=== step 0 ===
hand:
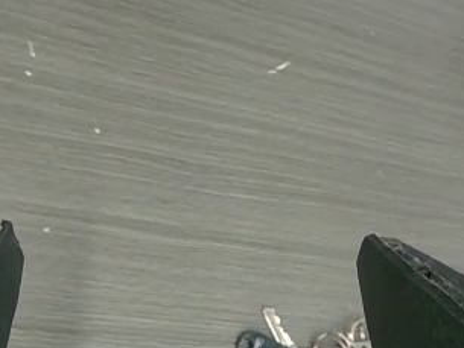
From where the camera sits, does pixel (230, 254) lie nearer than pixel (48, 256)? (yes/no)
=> no
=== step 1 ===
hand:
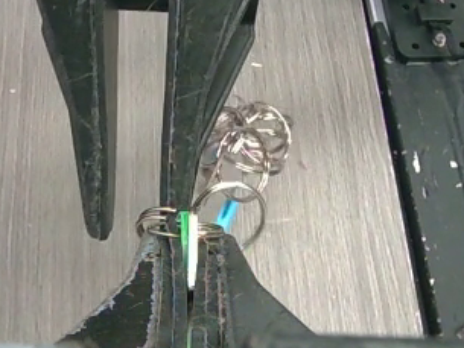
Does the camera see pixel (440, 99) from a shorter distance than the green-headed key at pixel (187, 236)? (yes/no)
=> no
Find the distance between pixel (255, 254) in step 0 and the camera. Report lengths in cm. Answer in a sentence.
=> The distance between the camera and pixel (255, 254) in step 0 comes out to 39.7 centimeters.
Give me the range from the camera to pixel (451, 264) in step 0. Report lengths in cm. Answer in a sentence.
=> The photo places pixel (451, 264) in step 0 at a depth of 47.1 centimeters.
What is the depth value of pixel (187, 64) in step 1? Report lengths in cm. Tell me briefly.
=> Pixel (187, 64) in step 1 sits 14.0 centimeters from the camera.
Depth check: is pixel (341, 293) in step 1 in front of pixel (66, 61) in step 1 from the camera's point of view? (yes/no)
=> no
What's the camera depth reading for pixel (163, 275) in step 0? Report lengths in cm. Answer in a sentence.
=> Looking through the camera, pixel (163, 275) in step 0 is about 36.3 centimeters away.
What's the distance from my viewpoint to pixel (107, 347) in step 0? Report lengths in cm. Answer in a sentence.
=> From the lens, pixel (107, 347) in step 0 is about 33.4 centimeters away.
